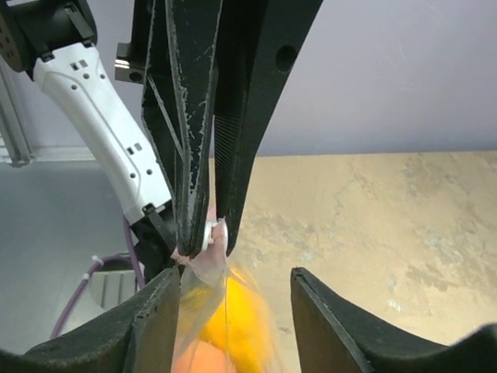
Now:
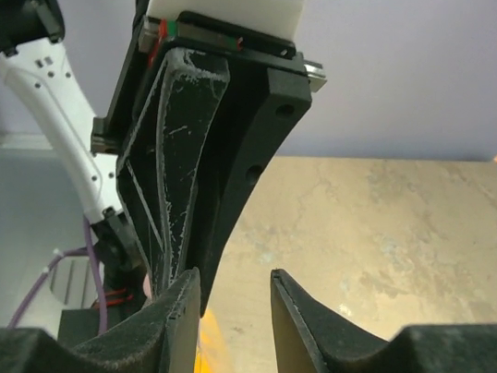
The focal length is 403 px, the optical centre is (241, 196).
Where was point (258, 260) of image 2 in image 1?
[298, 258]
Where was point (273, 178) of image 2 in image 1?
[307, 177]
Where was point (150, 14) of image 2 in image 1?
moved
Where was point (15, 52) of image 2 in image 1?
[51, 56]
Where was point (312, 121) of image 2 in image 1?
[339, 116]
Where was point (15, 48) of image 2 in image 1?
[51, 53]
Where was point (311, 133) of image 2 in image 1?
[342, 130]
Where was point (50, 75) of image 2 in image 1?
[85, 77]
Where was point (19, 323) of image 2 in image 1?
[63, 330]
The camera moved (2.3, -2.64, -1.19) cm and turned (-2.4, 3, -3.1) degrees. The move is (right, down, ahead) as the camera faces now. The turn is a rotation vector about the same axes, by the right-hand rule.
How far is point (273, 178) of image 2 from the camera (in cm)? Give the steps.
Same point in image 1: (307, 177)
Lens distortion: small
Corrected for the turn = (307, 177) rotated by (2.4, -3, 3.1) degrees = (287, 163)
Disparity in y = 163 - 178 = -15 px
Pixels from centre = 163 - 196 = -33 px
Depth = (focal length * move down - pixels from centre * move ahead) / disparity = (403 * (-2.64) - (-33) * (-1.19)) / (-15) = (-1063.92 - 39.27) / (-15) = -1103.19 / (-15) = 73.5 cm
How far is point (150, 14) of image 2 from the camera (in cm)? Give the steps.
Same point in image 1: it moved, so can't triangulate
Depth by eye: about 14.2 cm
